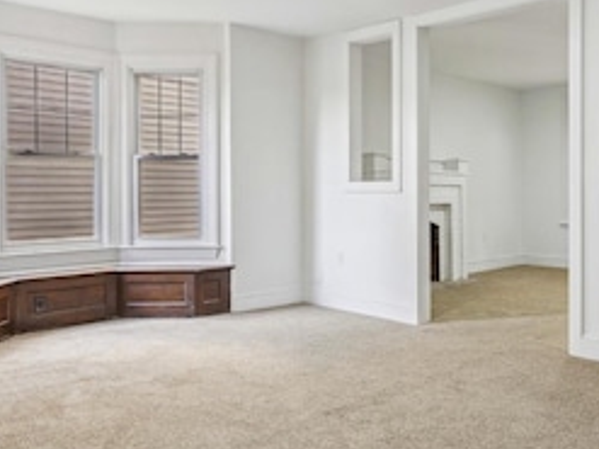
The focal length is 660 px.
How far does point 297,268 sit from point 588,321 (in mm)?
3040

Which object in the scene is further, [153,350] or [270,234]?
[270,234]

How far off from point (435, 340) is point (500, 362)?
28.5 inches

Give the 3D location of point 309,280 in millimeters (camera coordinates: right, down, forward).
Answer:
(140, 528, 6397)

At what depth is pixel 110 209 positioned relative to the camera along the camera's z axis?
603 cm

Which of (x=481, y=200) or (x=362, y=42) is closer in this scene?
(x=362, y=42)

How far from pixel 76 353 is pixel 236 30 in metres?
2.98

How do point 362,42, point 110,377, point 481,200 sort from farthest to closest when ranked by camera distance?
point 481,200
point 362,42
point 110,377

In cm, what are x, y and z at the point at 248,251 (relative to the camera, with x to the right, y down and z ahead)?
(-41, 23, 609)

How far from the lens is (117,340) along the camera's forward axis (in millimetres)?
5020

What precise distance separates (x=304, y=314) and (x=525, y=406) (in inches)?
113

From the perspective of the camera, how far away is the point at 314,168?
6.31m

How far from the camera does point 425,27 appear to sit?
521 centimetres

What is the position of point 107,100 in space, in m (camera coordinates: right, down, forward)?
(-1.60, -1.08, 6.02)

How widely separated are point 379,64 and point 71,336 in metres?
4.08

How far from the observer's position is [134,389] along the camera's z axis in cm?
378

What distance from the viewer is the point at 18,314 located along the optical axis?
5.38 m

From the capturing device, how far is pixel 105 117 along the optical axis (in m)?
6.02

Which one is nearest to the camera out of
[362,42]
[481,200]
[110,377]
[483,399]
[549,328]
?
[483,399]

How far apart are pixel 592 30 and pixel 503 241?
17.3ft

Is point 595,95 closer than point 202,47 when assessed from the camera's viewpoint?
Yes

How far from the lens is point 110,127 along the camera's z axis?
6021 millimetres

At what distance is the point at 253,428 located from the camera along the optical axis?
10.1 feet
